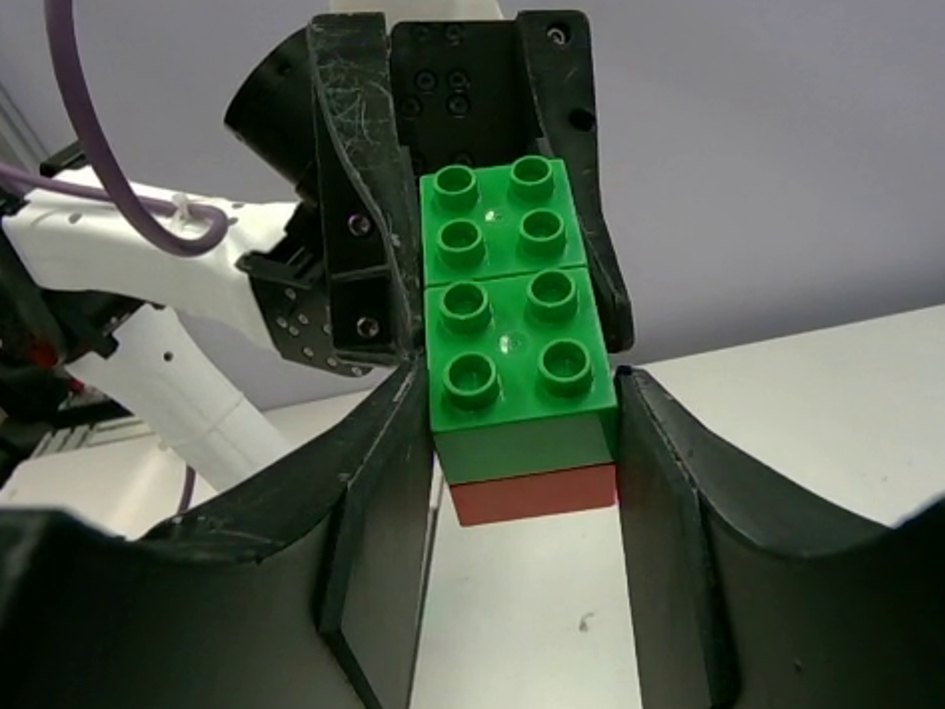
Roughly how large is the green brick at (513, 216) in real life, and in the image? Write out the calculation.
Actual size ≈ 3.1 cm
Endpoints: (423, 228), (574, 209)
Size in pixels = √((574 - 423)² + (228 - 209)²) = 152 px
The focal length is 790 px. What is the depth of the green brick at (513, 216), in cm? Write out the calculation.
Distance from the camera = focal length × actual size / size in pixels = 790 × 3.1 / 152 = 16.1 cm
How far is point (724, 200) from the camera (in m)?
0.755
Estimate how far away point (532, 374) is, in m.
0.135
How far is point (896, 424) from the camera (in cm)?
67.4
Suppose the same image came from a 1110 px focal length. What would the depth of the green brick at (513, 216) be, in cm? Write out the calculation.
Distance from the camera = focal length × actual size / size in pixels = 1110 × 3.1 / 152 = 22.6 cm
